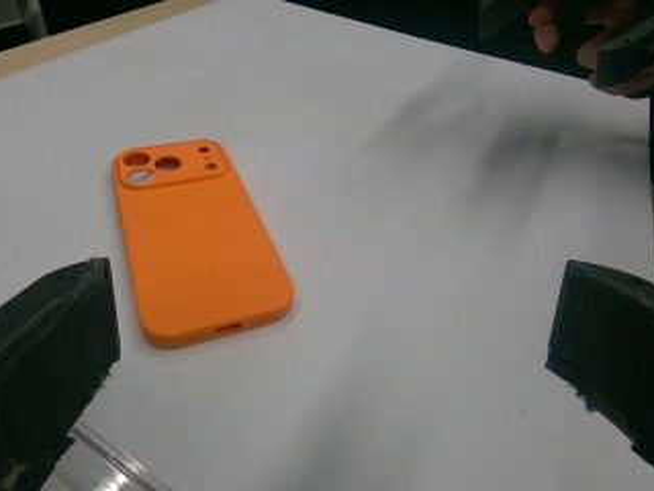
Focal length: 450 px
> what depth is the surface at x=630, y=164 at
a. 15.1 inches b. 29.6 inches c. 58.2 inches
a
> Which is nearer to us in this shot, the surface at x=319, y=166 or the surface at x=491, y=463?
a. the surface at x=491, y=463 b. the surface at x=319, y=166
a
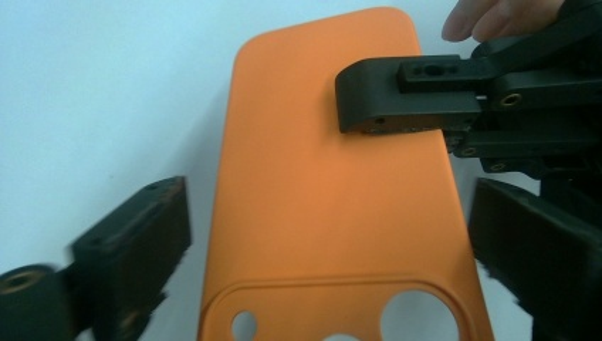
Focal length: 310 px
> what depth is the surface at x=457, y=299 at
a. 2.9 inches b. 1.5 inches c. 5.5 inches d. 10.7 inches
a
> Which is nearer to us in this shot, the surface at x=188, y=46 or the surface at x=210, y=189?
a. the surface at x=188, y=46 b. the surface at x=210, y=189
b
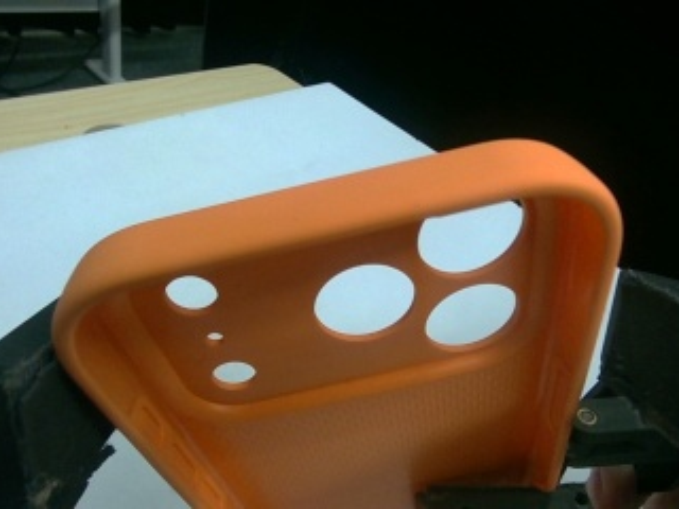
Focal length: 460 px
> what depth is the surface at x=463, y=471 at
a. 7.6 inches b. 2.8 inches c. 4.6 inches d. 12.6 inches
c
